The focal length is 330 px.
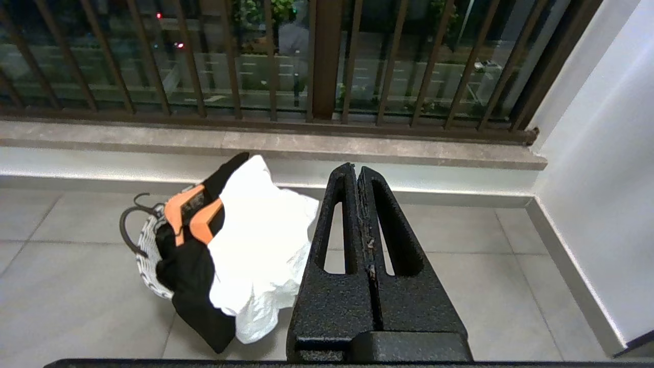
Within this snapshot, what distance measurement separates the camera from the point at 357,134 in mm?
1210

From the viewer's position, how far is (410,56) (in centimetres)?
104.4

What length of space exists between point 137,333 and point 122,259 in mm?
280

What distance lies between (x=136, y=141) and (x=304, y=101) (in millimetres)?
603

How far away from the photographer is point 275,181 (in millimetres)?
1305

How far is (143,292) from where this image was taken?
1.060m

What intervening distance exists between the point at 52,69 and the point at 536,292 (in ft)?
5.886

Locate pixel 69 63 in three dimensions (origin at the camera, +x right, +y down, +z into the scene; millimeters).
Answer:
(-822, -385, 1028)

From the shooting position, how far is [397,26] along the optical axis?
0.960 m

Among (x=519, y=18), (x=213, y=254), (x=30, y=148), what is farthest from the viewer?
(x=30, y=148)

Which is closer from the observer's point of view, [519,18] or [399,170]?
[519,18]

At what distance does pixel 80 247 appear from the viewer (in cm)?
115.5

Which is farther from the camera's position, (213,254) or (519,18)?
(519,18)

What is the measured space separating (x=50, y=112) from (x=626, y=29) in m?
1.791

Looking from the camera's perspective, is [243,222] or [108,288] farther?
[108,288]

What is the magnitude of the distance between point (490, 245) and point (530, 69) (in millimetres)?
643

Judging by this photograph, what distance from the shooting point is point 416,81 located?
110.9 cm

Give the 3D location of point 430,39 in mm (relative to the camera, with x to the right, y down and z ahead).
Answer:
(305, -449, 1005)

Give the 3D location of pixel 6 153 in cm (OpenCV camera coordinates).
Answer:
(-118.8, -12.0, 120.0)

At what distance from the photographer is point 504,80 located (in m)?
1.110

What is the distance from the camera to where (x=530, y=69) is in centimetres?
111.1

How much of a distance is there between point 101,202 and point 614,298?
1813 millimetres

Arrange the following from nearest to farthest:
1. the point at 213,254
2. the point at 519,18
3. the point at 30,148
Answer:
the point at 213,254, the point at 519,18, the point at 30,148
